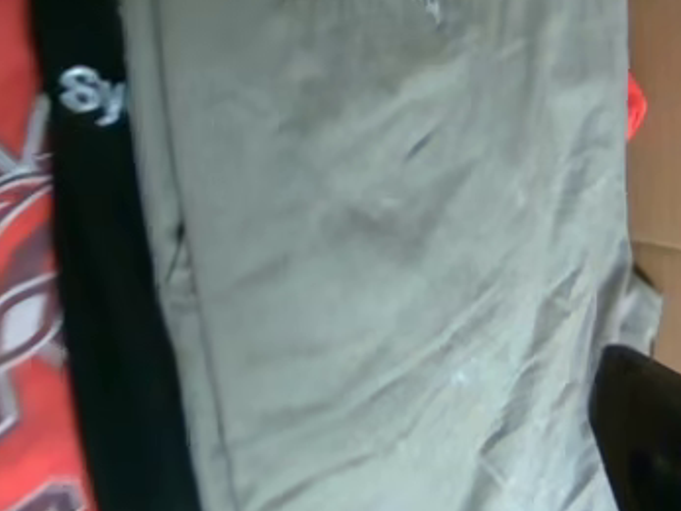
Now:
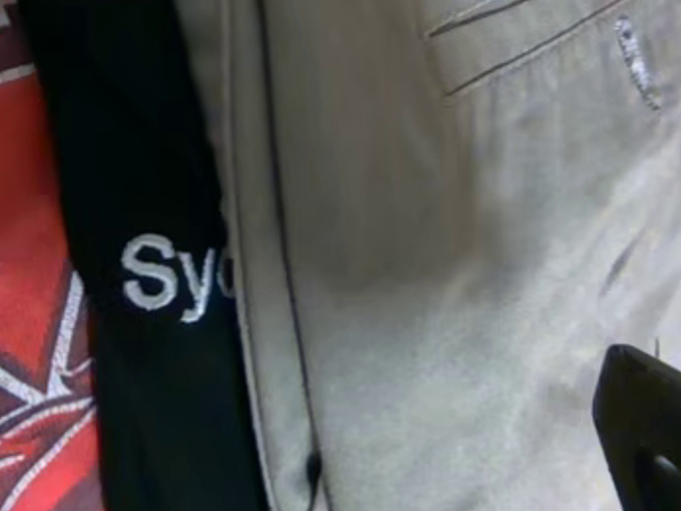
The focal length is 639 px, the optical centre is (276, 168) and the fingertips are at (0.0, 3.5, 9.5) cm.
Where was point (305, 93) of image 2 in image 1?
out of view
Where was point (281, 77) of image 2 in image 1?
out of view
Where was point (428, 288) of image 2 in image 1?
[253, 118]
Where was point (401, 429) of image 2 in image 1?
[231, 204]
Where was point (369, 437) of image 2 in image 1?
[211, 204]
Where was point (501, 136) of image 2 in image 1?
[315, 36]
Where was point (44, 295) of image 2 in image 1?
[22, 105]
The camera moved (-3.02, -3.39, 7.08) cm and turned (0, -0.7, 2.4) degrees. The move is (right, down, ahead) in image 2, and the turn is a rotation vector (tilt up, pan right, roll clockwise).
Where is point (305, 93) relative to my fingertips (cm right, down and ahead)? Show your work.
Same point in image 1: out of view, so can't triangulate
Estimated depth: about 9.4 cm
Right of the camera = (x - centre x) * depth / focal length = (305 - 276) * 9.4 / 639 = 0.4 cm
Down from the camera = (y - centre y) * depth / focal length = (93 - 168) * 9.4 / 639 = -1.1 cm
Offset = (right, down, depth) - fingertips = (0.4, -1.1, 9.4) - (0.0, 3.5, 9.5) = (0.4, -4.6, -0.1) cm
Between the fingers? no
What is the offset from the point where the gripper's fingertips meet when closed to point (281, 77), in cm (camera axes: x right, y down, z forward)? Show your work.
Same point in image 1: out of view, so can't triangulate
Estimated depth: about 9.3 cm
Right of the camera = (x - centre x) * depth / focal length = (281 - 276) * 9.3 / 639 = 0.1 cm
Down from the camera = (y - centre y) * depth / focal length = (77 - 168) * 9.3 / 639 = -1.3 cm
Offset = (right, down, depth) - fingertips = (0.1, -1.3, 9.3) - (0.0, 3.5, 9.5) = (0.1, -4.8, -0.2) cm
Between the fingers? no
